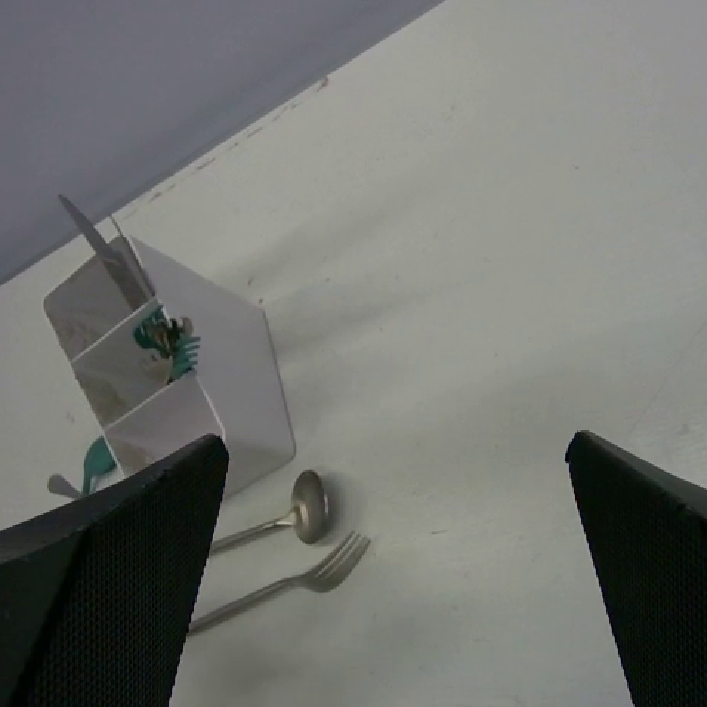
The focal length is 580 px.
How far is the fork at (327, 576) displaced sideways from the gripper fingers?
left by 49 mm
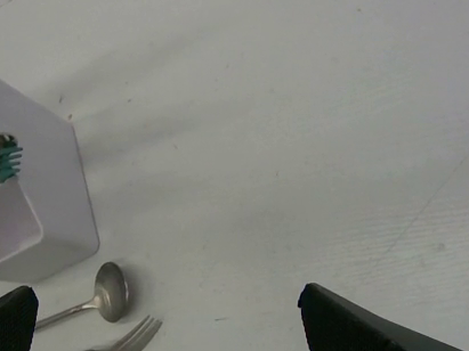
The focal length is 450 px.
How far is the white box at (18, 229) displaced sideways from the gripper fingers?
left by 136 mm
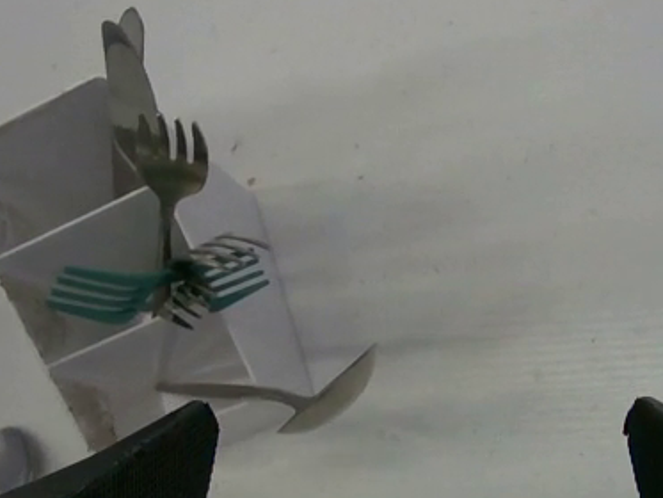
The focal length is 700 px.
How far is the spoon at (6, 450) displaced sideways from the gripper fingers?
left by 255 mm
